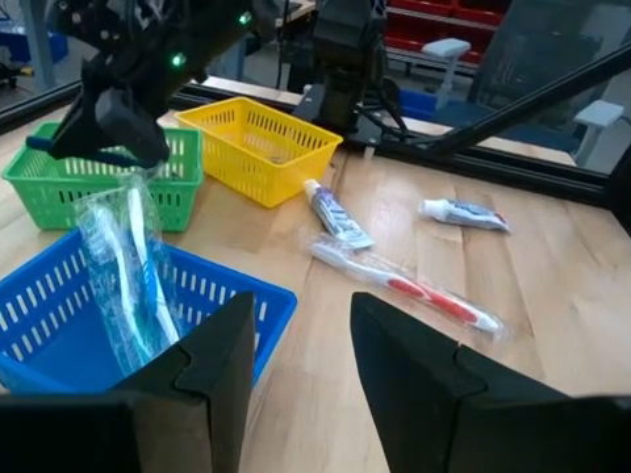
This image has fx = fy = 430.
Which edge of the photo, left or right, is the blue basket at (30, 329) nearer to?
left
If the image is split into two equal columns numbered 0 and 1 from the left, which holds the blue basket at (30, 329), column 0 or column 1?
column 0
